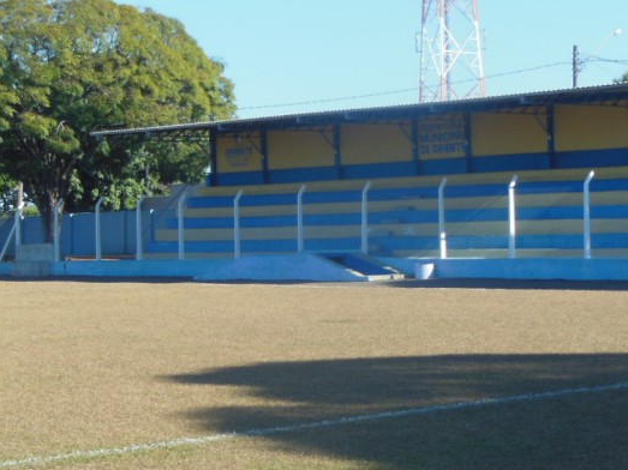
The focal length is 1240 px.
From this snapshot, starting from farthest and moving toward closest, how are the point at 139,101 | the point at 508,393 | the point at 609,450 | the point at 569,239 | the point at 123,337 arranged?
the point at 139,101 > the point at 569,239 > the point at 123,337 > the point at 508,393 > the point at 609,450

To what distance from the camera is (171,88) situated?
146 ft

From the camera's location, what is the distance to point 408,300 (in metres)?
22.6

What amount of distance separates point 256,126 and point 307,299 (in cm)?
1764

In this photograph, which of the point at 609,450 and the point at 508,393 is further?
the point at 508,393

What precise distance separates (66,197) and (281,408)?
38589mm

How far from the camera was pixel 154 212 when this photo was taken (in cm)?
4343

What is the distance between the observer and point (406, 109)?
3642cm

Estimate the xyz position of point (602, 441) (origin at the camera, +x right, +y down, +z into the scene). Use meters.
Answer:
(1.82, 1.31, 7.79)

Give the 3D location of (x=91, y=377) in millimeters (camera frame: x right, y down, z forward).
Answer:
(-2146, 1376, 12059)

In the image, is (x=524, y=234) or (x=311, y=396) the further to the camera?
(x=524, y=234)

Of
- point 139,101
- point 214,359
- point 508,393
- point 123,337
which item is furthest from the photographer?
point 139,101

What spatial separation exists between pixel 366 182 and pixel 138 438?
28202 millimetres

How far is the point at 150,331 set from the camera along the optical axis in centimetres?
1713

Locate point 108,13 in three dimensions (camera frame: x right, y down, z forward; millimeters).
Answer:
(-7356, -7944, 44644)

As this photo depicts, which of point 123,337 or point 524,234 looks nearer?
point 123,337

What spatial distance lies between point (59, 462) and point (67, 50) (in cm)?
3706

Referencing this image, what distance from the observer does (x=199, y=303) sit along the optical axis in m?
23.1

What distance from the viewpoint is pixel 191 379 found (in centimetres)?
1166

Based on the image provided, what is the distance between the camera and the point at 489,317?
59.3 ft

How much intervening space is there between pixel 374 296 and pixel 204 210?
57.6ft

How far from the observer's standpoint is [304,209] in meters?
38.5

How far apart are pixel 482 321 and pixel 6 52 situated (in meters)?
29.8
